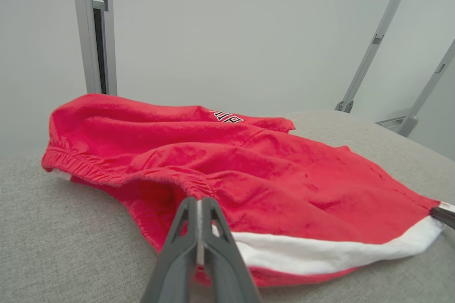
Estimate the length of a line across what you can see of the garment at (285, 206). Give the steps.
Physical size ≈ 32.9 cm
Edges: (50, 126), (420, 252)
Size in the image = √((420 − 50)² + (252 − 126)²) = 391 px
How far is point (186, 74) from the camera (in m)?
0.628
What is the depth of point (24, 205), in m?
0.190
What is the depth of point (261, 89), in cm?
78.7
